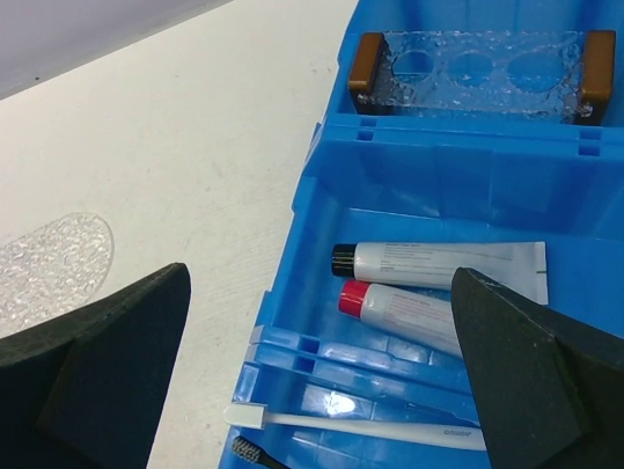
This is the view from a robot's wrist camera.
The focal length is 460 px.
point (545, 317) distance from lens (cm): 10
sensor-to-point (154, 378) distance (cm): 12
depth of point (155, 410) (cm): 12
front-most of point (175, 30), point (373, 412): point (373, 412)
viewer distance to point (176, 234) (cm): 46
